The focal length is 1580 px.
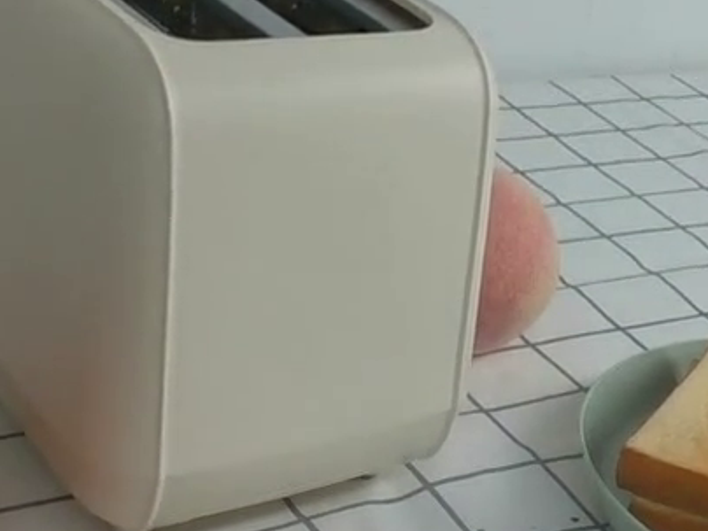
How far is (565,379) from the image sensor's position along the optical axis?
0.65m

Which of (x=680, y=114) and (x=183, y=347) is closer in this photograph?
(x=183, y=347)

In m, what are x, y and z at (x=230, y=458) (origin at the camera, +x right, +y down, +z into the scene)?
(-0.037, 0.059, 0.495)

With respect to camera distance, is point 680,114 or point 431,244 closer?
point 431,244

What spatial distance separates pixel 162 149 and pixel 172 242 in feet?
0.09

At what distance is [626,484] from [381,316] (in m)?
0.10

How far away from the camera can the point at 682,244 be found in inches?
31.35

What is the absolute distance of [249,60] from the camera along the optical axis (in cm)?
45.6

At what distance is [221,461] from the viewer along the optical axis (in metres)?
0.49

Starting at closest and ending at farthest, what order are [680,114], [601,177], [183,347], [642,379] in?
[183,347] → [642,379] → [601,177] → [680,114]

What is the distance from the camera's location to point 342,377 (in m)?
0.51

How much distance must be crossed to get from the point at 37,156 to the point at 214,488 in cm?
11.4

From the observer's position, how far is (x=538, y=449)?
0.60m

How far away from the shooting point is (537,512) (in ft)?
1.84

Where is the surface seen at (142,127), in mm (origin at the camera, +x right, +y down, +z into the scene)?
(-56, -38, 443)

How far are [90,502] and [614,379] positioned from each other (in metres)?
0.21

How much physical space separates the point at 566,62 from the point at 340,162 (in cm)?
56.5

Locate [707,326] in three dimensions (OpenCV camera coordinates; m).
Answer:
(0.162, 0.028, 0.716)

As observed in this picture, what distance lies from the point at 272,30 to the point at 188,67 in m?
0.06

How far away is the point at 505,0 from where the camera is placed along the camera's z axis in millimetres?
964

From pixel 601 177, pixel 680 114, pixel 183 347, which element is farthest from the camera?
pixel 680 114

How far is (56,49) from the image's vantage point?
478 millimetres

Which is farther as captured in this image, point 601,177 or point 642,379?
point 601,177
